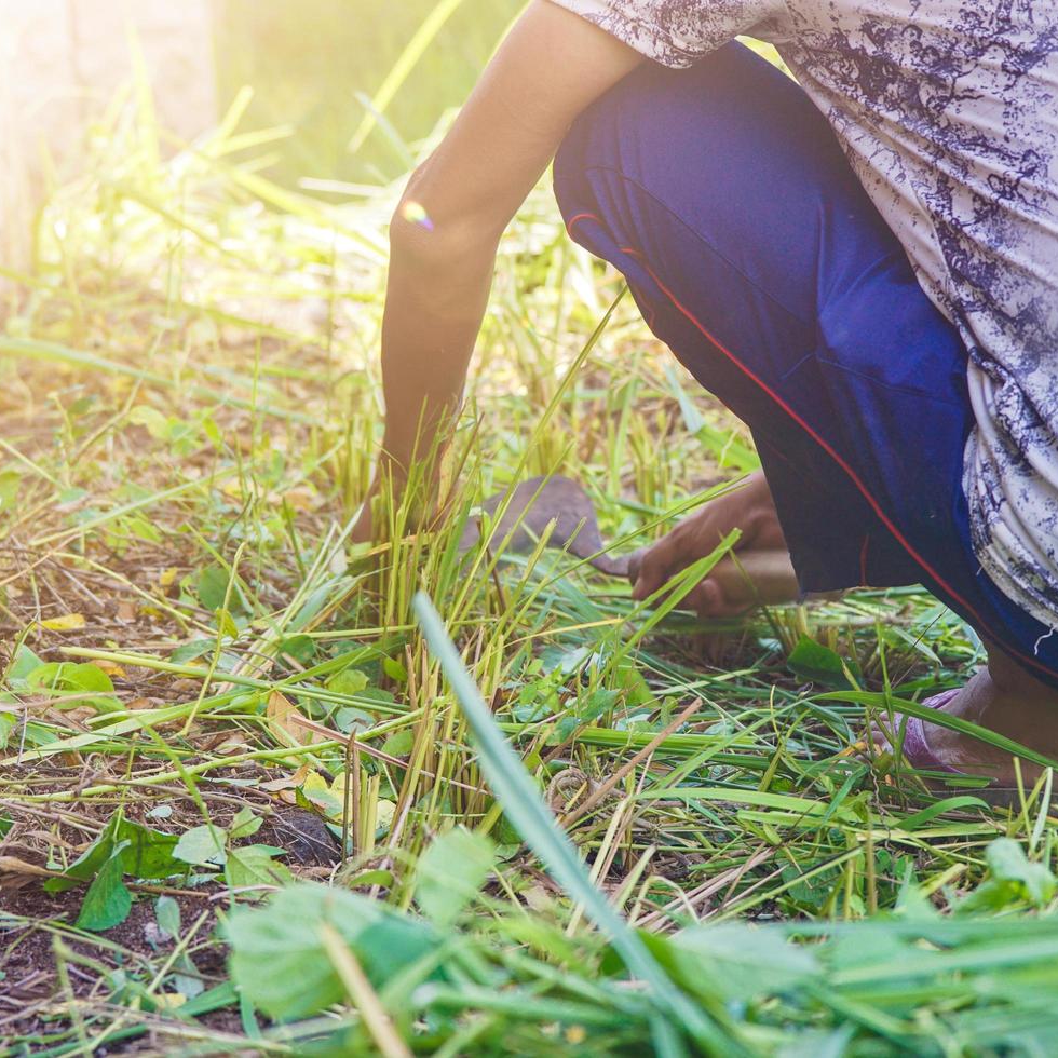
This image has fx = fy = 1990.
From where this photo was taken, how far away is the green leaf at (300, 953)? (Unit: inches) 43.4 in
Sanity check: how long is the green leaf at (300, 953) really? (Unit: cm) 11.2 cm
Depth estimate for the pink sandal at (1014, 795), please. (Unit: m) 1.520 m
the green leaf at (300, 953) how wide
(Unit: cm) 7.0 cm
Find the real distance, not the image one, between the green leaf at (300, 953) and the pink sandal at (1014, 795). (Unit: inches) 25.5 in
